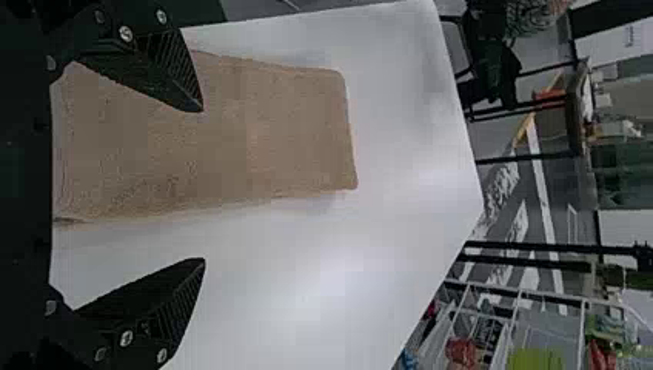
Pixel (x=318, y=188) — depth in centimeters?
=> about 45.4 cm
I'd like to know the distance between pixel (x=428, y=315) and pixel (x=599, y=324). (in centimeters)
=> about 82.1 cm
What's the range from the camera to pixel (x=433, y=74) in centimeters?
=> about 78.8 cm
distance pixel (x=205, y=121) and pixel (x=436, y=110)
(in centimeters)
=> about 58.8 cm
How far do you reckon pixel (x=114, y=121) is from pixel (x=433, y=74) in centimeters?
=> about 68.8 cm
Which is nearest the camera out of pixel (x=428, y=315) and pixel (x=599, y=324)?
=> pixel (x=599, y=324)
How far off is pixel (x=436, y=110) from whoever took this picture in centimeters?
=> about 78.5 cm
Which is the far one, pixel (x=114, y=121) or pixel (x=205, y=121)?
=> pixel (x=205, y=121)
